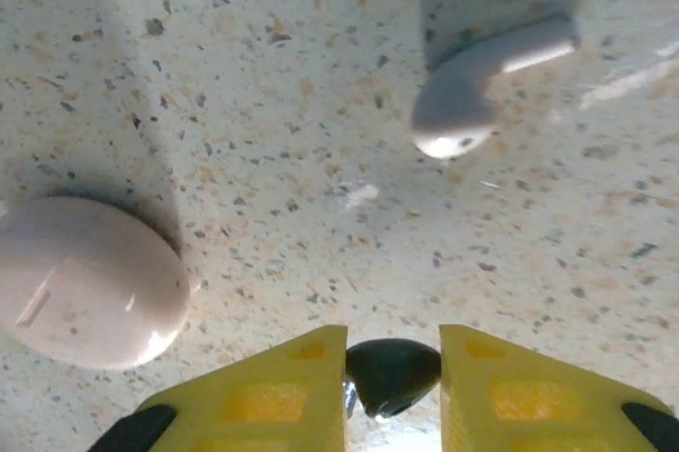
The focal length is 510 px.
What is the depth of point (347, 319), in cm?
13.4
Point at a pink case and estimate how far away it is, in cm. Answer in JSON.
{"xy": [78, 282], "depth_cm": 10.9}
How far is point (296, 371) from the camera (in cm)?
7.3
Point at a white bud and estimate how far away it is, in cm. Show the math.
Location: (455, 102)
Edges: (418, 146), (546, 18)
Size in the image = sqrt((546 - 418)**2 + (146 - 18)**2) = 181 px
Real size ~ 3.1 cm
Depth = focal length * real size / size in the image = 510 * 3.1 / 181 = 8.7 cm
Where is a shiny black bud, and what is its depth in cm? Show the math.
Location: (392, 376)
Edges: (392, 339), (392, 416)
Size in the image = 416 - 339 = 77 px
Real size ~ 1.3 cm
Depth = focal length * real size / size in the image = 510 * 1.3 / 77 = 8.6 cm
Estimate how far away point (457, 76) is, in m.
0.087
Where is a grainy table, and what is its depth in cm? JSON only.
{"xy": [230, 17], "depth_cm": 9.3}
